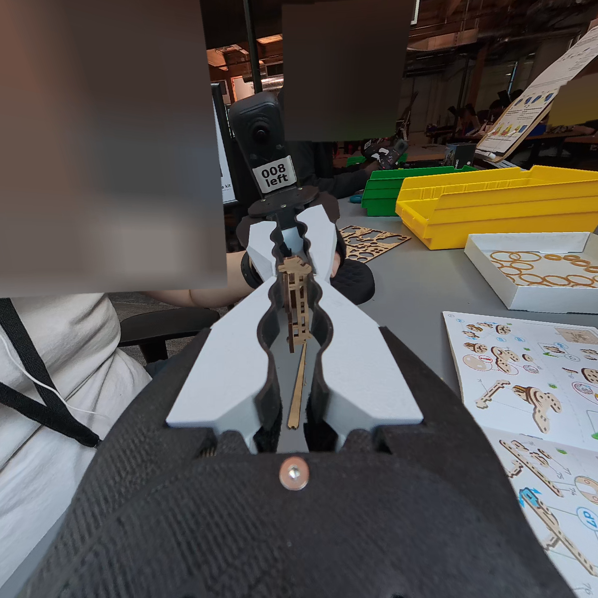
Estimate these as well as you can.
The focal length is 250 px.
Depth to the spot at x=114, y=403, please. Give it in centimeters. 29.2
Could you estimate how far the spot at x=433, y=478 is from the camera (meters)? 0.049
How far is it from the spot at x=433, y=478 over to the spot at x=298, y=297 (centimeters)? 10.8
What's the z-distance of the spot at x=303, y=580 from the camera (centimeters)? 3.8
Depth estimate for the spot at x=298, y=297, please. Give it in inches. 5.8
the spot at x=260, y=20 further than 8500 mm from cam No.
